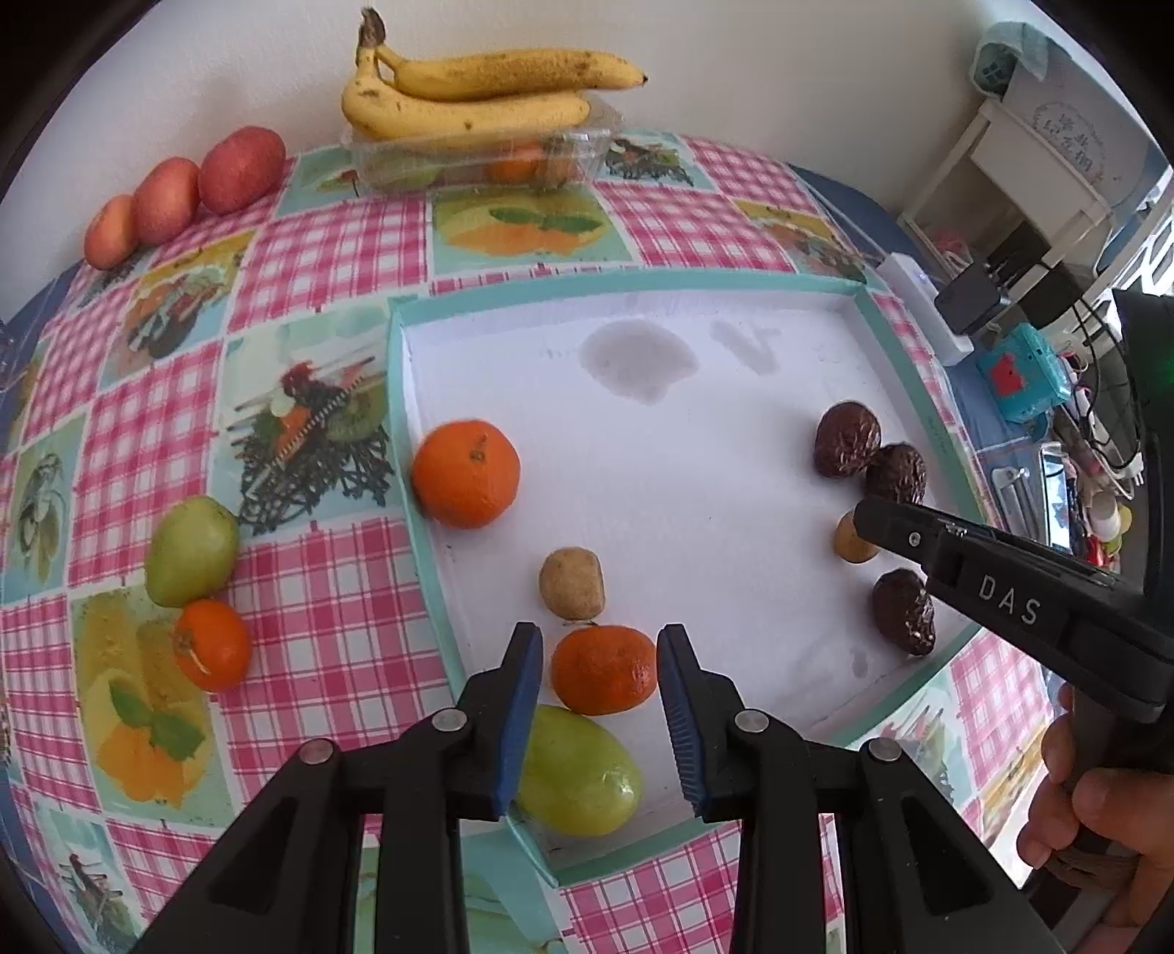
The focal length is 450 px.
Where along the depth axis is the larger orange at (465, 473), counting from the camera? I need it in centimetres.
14.3 centimetres.

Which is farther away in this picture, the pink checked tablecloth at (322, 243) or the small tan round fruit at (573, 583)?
The pink checked tablecloth.

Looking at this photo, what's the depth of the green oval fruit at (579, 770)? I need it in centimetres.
12.0 centimetres.

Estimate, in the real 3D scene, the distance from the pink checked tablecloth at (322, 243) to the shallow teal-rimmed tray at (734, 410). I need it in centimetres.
26.4 centimetres.

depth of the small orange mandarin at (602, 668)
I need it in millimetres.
133 millimetres.

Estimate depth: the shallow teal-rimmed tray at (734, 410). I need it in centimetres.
21.3 centimetres.

